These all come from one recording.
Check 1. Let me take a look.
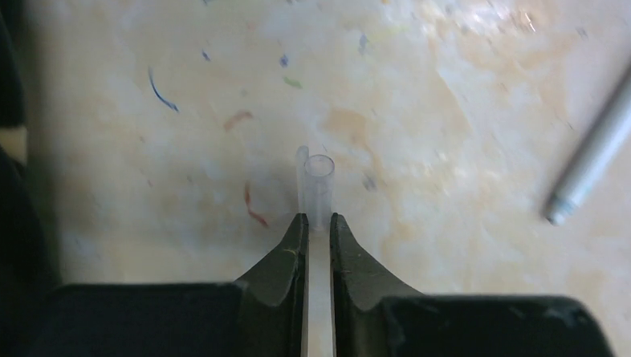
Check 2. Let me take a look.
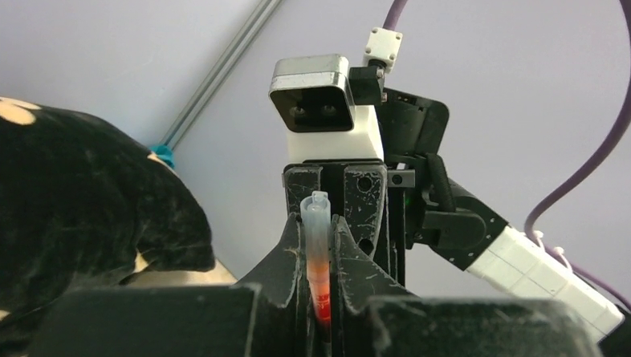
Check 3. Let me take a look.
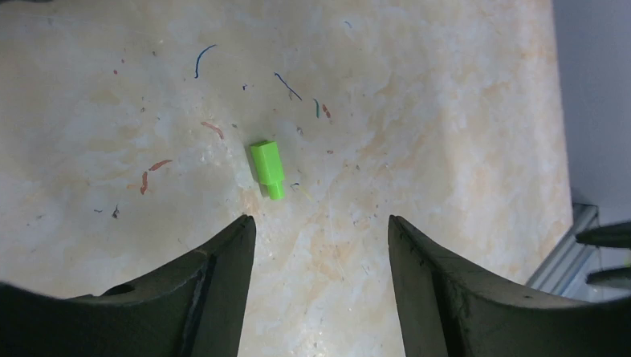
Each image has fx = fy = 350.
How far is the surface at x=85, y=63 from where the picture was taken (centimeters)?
16.0 centimeters, roughly.
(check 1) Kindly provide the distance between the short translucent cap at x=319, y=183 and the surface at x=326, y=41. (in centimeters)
Estimated: 6.2 centimeters.
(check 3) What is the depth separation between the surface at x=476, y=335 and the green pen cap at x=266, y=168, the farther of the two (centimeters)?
Depth difference is 14.0 centimeters.
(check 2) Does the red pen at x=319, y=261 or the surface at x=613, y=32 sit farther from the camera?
I think the surface at x=613, y=32.
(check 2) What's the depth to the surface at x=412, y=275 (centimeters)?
Roughly 73.5 centimeters.
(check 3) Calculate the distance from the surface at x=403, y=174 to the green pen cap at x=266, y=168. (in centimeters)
Somewhere around 13.0 centimeters.
